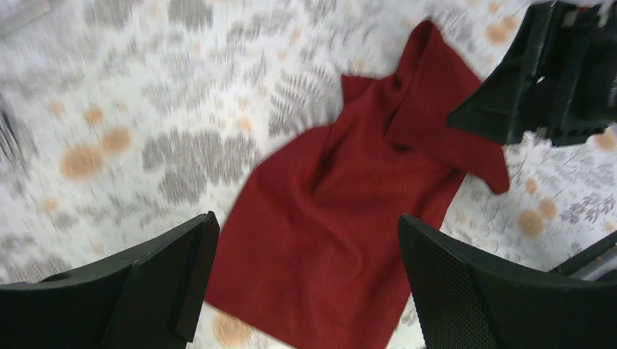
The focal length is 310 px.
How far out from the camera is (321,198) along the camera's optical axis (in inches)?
14.73

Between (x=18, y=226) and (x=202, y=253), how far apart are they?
0.302 meters

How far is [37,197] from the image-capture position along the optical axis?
12.40 inches

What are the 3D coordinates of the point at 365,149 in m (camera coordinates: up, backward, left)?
(0.036, -0.393, -0.070)

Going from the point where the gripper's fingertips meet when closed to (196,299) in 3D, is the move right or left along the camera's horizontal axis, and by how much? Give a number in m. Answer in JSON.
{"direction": "left", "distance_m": 0.042}

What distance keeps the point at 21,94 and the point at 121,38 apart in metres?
0.122

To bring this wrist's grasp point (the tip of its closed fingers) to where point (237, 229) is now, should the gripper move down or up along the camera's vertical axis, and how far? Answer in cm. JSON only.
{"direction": "down", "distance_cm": 3.8}

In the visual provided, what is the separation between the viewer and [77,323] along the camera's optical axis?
61 millimetres

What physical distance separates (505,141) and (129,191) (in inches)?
14.27

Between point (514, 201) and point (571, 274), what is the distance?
0.123 metres

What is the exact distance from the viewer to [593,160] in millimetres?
478

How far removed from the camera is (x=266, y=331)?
1.068 feet

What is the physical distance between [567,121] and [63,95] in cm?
47.9

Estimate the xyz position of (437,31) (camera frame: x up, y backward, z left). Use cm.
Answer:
(19.8, -42.0, -17.3)

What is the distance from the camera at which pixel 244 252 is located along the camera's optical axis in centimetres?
34.1

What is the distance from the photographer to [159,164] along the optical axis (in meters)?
0.347

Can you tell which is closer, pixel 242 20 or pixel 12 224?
pixel 12 224

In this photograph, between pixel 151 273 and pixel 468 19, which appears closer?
pixel 151 273

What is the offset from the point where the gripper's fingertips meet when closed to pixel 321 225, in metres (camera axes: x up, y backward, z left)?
(-0.036, -0.212, -0.016)

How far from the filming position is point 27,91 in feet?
1.107

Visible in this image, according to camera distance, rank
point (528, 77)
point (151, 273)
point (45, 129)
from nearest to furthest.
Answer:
1. point (151, 273)
2. point (528, 77)
3. point (45, 129)

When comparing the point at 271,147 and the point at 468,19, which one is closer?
the point at 271,147

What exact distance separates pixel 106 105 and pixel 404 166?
361mm

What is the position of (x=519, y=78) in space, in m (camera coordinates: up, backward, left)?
(0.074, -0.230, -0.156)

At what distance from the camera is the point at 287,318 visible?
331 millimetres

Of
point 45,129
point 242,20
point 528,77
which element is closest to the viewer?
point 528,77

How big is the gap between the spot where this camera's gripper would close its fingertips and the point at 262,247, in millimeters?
212
